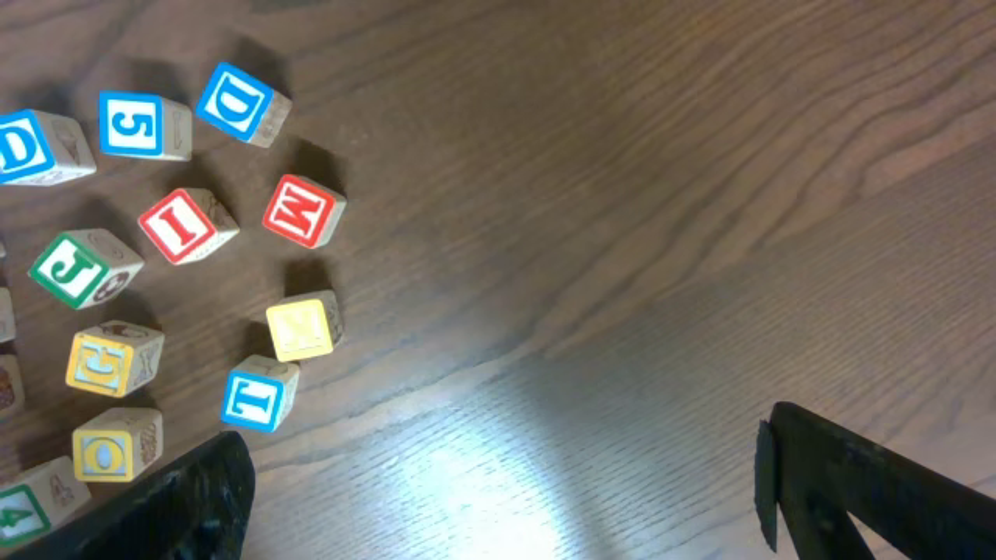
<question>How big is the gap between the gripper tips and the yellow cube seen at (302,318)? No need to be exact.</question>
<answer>Close to 20 centimeters.</answer>
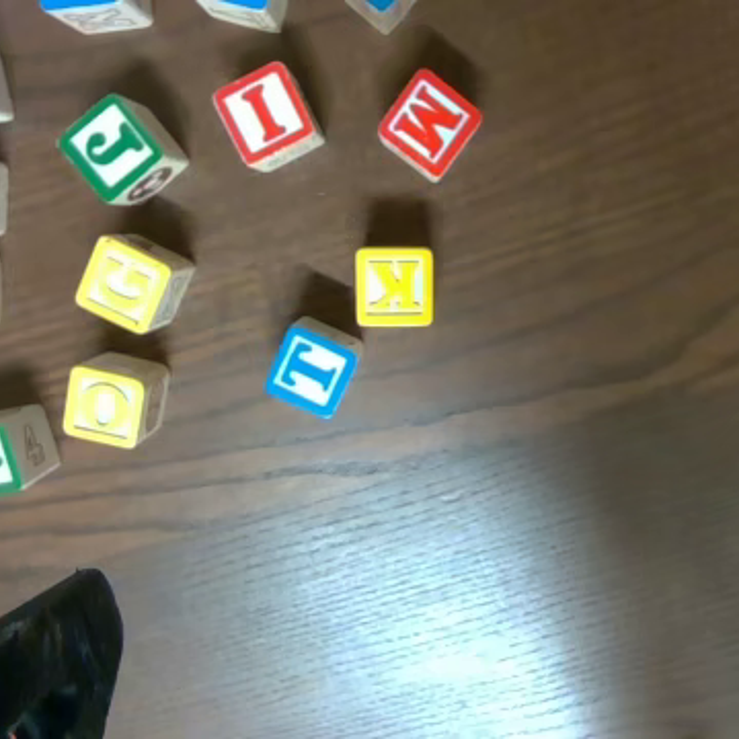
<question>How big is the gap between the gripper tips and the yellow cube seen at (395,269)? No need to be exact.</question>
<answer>Close to 18 centimeters.</answer>
